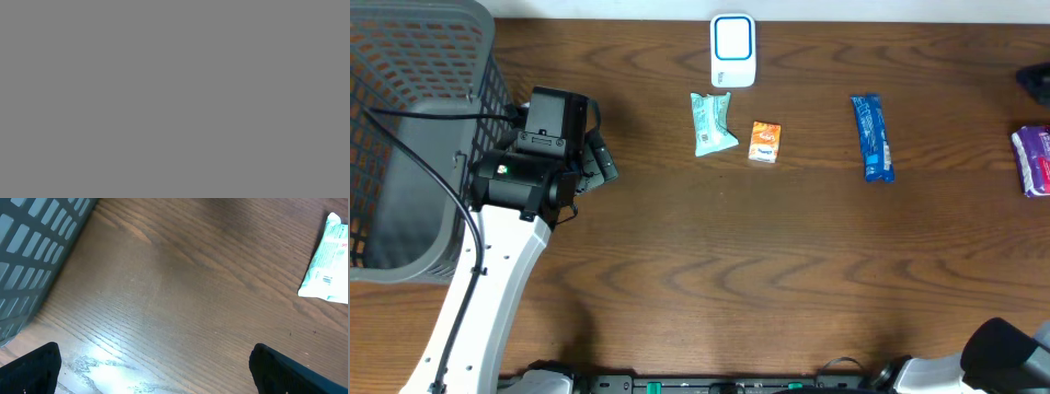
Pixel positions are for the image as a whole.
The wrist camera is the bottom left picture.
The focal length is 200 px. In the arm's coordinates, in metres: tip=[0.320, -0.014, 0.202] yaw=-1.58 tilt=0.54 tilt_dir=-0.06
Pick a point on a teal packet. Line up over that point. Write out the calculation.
Teal packet: pixel (328, 261)
Spot straight below the gripper: (148, 317)
Gap right in the picture ≈ 0.277 m
Gap up in the picture ≈ 0.089 m
Picture right, in the arm's axes = (cos(yaw), sin(yaw)) = (cos(-1.58), sin(-1.58)) = (-0.009, -1.000)
Picture up, in the arm's axes = (-sin(yaw), cos(yaw)) = (1.000, -0.009)
Move = gap right × picture right + gap up × picture up = 0.277 × (-0.009, -1.000) + 0.089 × (1.000, -0.009) = (0.087, -0.278) m
Target = tip + move = (0.320, -0.014) + (0.087, -0.278) = (0.407, -0.292) m
Length of the move = √(0.087² + (-0.278)²) = 0.291 m
Lined up before moving (within 0.02 m)? 0.291 ≥ 0.02, so no
